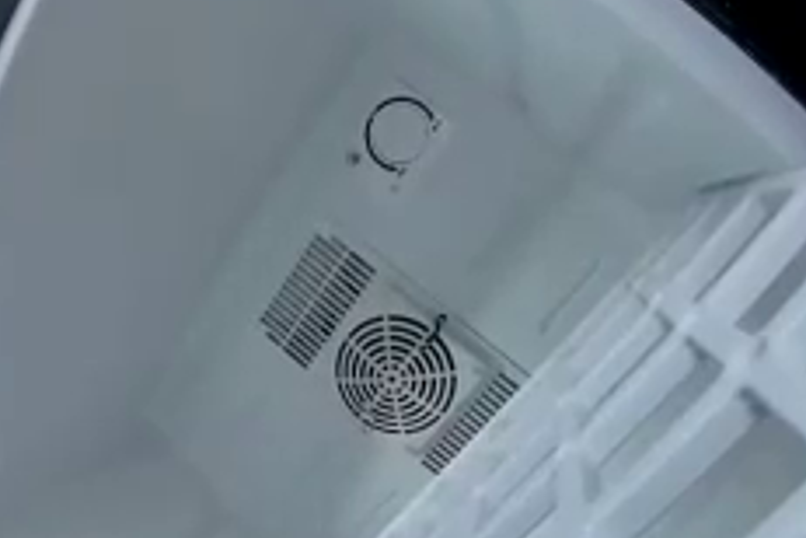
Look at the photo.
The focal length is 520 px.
the fan vent at x=396, y=361 grasp width: 8 centimeters
measured depth of the fan vent at x=396, y=361: 33 centimeters
